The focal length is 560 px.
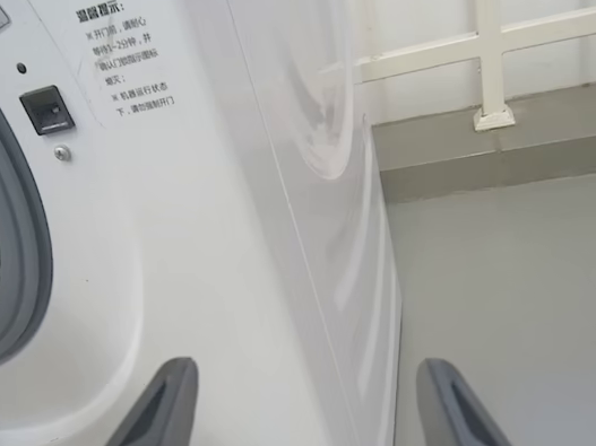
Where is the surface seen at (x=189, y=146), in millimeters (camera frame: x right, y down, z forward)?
(-48, -33, 246)

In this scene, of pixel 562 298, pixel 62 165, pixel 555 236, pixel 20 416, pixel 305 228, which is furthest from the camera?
pixel 555 236

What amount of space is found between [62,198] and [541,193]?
2.571 ft

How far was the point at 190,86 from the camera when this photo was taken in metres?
0.23

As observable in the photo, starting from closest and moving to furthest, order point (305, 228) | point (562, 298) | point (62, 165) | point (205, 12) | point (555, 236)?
point (205, 12), point (62, 165), point (305, 228), point (562, 298), point (555, 236)

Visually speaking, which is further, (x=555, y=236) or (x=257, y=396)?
(x=555, y=236)

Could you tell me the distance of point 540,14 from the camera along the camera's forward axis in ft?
3.06

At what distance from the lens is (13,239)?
309 millimetres

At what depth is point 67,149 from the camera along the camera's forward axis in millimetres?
278

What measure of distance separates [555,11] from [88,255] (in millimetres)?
891

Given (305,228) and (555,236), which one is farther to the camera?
(555,236)

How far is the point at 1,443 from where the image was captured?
16.28 inches

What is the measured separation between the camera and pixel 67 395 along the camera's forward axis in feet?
1.25

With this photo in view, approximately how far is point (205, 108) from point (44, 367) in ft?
0.80

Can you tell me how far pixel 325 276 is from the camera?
1.185 feet

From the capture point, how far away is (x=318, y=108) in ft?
1.30

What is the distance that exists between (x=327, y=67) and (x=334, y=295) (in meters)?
0.17

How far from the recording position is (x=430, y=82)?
1013 mm

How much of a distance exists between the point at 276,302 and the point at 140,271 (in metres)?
0.07

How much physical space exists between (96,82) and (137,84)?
0.02 m

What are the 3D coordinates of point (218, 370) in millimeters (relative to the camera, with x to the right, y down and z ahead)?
(-46, 87, 317)

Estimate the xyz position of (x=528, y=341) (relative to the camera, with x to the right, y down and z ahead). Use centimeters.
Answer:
(26.9, 13.9, 63.9)

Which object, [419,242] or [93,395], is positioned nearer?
[93,395]
